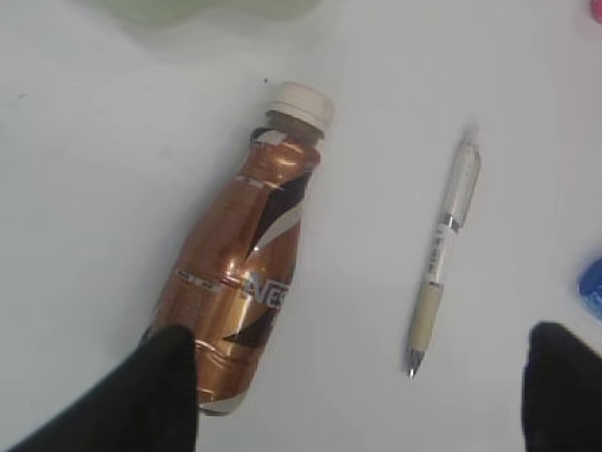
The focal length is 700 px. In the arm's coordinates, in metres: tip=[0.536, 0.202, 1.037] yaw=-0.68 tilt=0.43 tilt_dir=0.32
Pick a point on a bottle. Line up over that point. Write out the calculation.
Bottle: at (228, 285)
Where the gripper would land: (244, 254)
Gap right in the image ≈ -0.008 m
Gap up in the image ≈ -0.014 m
Image right, in the arm's axes = (cos(yaw), sin(yaw)) = (cos(-0.68), sin(-0.68)) = (0.778, -0.629)
Image up, in the arm's axes = (-sin(yaw), cos(yaw)) = (0.629, 0.778)
Move = gap right × image right + gap up × image up = -0.008 × (0.778, -0.629) + (-0.014) × (0.629, 0.778) = (-0.015, -0.006) m
Goal = tip + move = (0.536, 0.202) + (-0.015, -0.006) = (0.521, 0.196) m
Distance to move = √((-0.015)² + (-0.006)²) = 0.016 m
Lined up before moving (within 0.02 m)? 0.016 < 0.02, so yes
